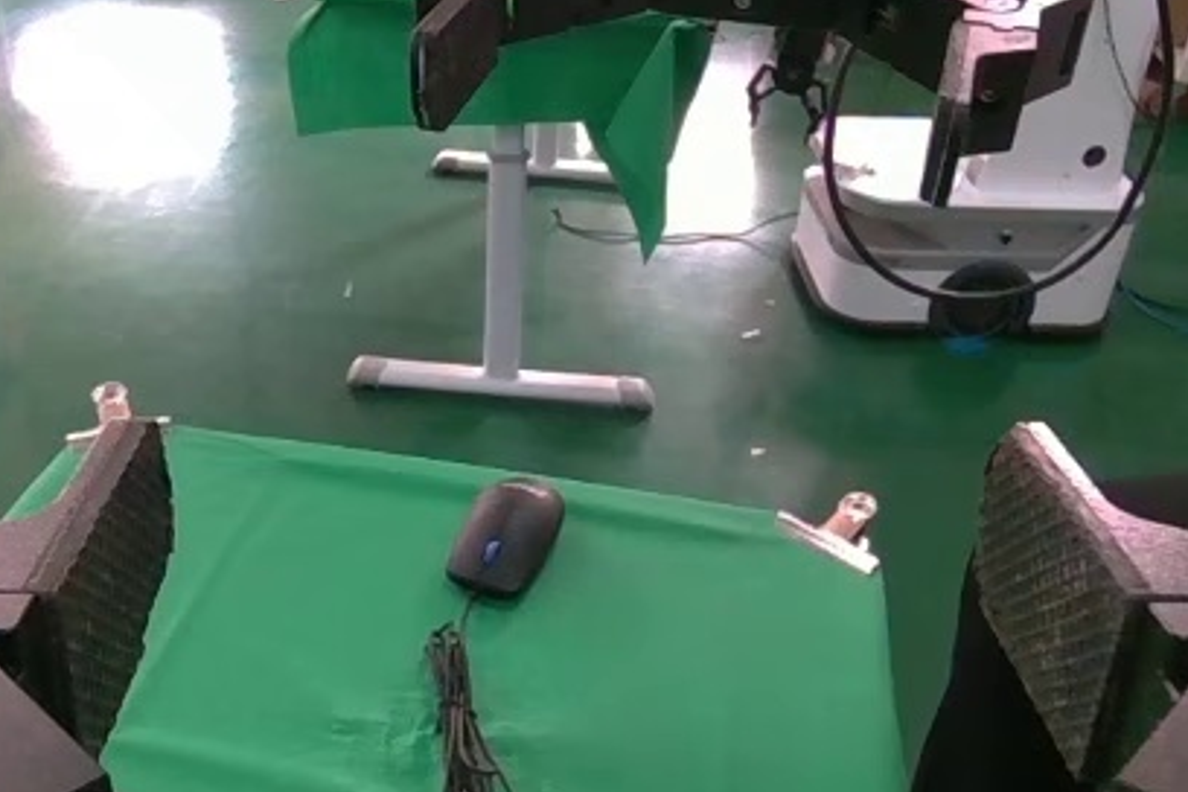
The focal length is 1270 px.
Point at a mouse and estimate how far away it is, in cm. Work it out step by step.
Location: (508, 534)
Opposite edges: (466, 516), (549, 557)
Size in pixels = √((549 − 466)² + (557 − 516)²) = 93 px
Real size ≈ 6.5 cm
Distance from the camera = focal length × real size ÷ size in pixels = 1270 × 6.5 ÷ 93 = 88.8 cm
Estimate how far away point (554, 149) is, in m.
3.164
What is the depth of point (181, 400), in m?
2.230
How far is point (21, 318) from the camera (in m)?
2.418
